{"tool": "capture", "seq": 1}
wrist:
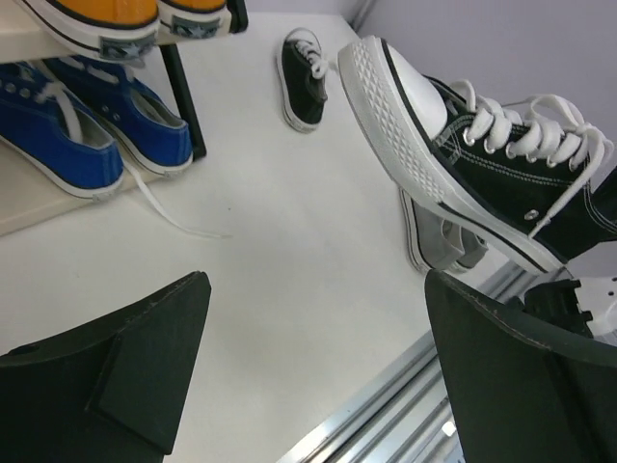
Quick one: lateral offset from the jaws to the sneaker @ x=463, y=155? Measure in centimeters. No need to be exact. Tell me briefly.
The side-to-side move that centers the gripper on the sneaker @ x=463, y=155 is 8 centimetres right.
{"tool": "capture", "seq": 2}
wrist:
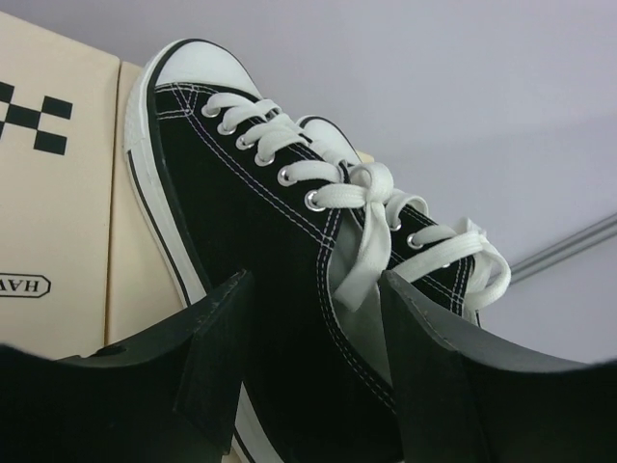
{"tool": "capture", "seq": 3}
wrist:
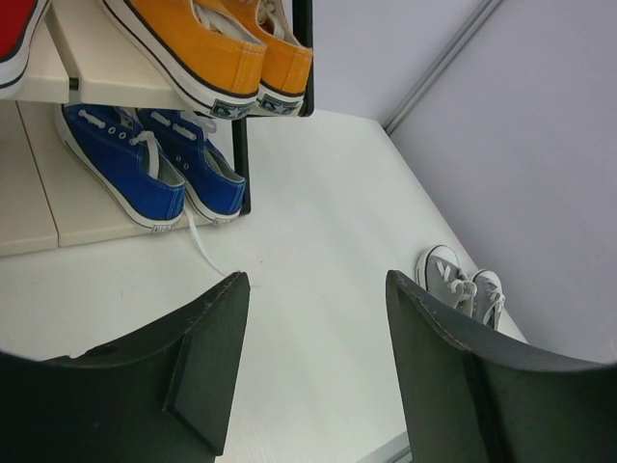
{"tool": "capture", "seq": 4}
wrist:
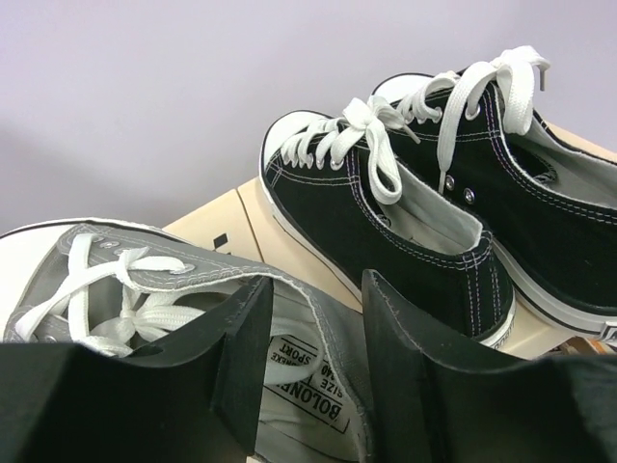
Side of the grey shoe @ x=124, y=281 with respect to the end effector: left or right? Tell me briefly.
With the gripper as reference, the grey shoe @ x=124, y=281 sits to the left.
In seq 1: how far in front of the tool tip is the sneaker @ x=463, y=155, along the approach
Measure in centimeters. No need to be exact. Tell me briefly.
The axial distance from the jaws to the sneaker @ x=463, y=155 is 9 centimetres.
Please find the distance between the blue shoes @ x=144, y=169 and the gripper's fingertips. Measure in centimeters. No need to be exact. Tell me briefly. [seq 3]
The blue shoes @ x=144, y=169 lies roughly 38 centimetres from the fingertips.
